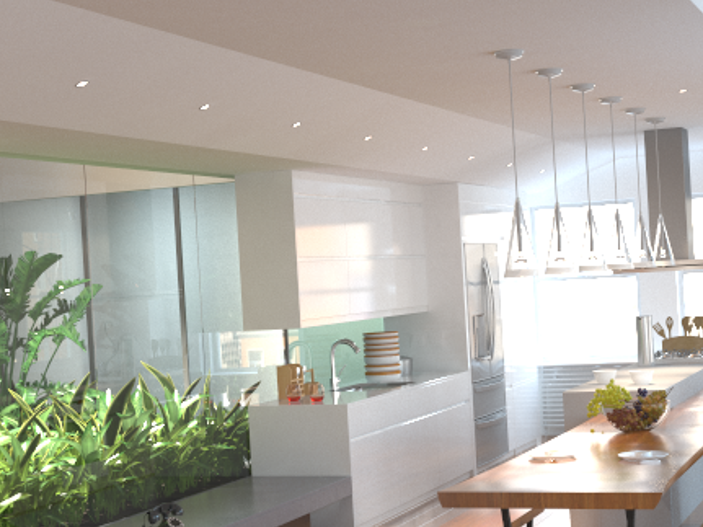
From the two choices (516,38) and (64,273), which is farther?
(64,273)

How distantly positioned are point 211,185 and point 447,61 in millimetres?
2648

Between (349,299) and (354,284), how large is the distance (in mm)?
140

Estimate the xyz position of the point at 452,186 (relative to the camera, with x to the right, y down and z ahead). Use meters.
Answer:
(0.78, -0.59, 11.18)

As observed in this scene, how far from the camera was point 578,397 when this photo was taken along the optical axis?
852 centimetres

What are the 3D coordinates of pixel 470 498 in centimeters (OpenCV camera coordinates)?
(47, 93, 571)

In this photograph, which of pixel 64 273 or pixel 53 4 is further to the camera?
pixel 64 273

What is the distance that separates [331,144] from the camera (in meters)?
8.21

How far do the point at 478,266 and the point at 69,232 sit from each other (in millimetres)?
4820

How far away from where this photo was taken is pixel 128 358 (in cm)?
778

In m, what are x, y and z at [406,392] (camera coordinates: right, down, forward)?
(0.38, 0.88, 9.82)

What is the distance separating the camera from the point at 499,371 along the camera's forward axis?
11.9 meters

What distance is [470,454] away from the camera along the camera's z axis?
436 inches

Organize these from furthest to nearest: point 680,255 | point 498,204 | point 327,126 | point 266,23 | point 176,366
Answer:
1. point 498,204
2. point 680,255
3. point 176,366
4. point 327,126
5. point 266,23

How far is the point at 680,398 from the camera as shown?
8845 millimetres

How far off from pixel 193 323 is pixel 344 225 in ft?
5.31

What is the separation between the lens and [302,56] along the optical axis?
6141 millimetres

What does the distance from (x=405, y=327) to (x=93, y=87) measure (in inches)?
235

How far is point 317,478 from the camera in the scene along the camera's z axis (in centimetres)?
877

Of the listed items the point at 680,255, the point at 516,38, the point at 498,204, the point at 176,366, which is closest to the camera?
the point at 516,38

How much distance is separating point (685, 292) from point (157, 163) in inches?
263

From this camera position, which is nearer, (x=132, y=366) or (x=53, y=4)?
(x=53, y=4)

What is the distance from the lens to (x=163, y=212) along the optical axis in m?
8.24
